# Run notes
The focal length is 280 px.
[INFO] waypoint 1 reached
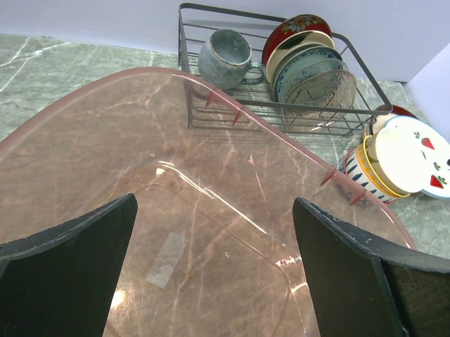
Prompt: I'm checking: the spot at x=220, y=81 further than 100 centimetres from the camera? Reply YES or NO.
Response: NO

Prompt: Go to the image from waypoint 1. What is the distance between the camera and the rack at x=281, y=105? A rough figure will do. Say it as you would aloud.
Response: forty-six centimetres

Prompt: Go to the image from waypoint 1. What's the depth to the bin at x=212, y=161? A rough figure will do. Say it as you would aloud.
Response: forty-three centimetres

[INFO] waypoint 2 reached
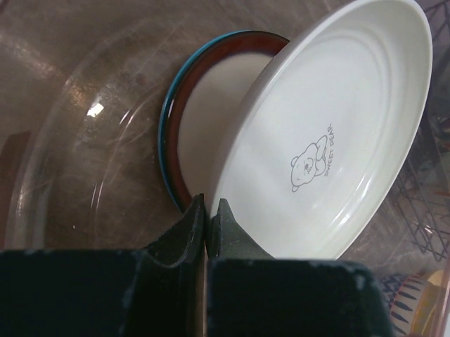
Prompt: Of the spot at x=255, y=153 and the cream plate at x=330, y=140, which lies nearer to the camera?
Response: the spot at x=255, y=153

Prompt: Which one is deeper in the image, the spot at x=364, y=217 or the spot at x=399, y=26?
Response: the spot at x=364, y=217

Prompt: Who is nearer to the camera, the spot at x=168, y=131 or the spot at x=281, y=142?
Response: the spot at x=281, y=142

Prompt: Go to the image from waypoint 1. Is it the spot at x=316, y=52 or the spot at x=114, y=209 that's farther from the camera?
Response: the spot at x=316, y=52

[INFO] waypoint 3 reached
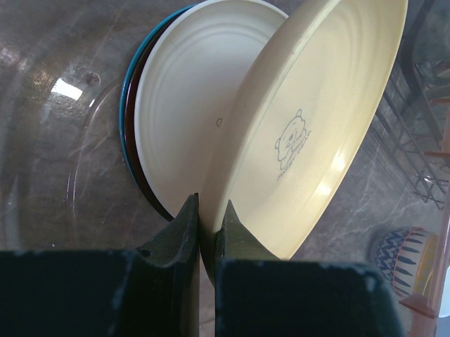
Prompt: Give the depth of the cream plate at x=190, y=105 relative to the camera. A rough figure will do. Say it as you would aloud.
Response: twenty-two centimetres

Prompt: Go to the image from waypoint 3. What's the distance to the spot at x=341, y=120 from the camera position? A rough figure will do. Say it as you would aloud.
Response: twenty-two centimetres

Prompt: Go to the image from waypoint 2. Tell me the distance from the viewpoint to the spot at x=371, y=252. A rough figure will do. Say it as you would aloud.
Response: forty-six centimetres

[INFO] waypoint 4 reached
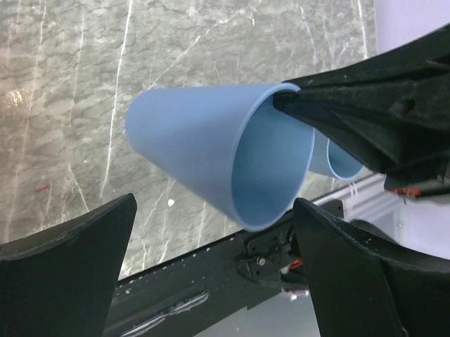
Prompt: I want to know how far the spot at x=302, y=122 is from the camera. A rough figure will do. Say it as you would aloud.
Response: nineteen centimetres

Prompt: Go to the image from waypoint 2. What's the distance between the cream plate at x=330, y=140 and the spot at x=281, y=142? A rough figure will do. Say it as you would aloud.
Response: five centimetres

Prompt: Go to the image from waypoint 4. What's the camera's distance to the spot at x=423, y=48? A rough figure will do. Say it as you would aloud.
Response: eleven centimetres

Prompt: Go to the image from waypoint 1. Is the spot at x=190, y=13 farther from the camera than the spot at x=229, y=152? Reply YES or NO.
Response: YES

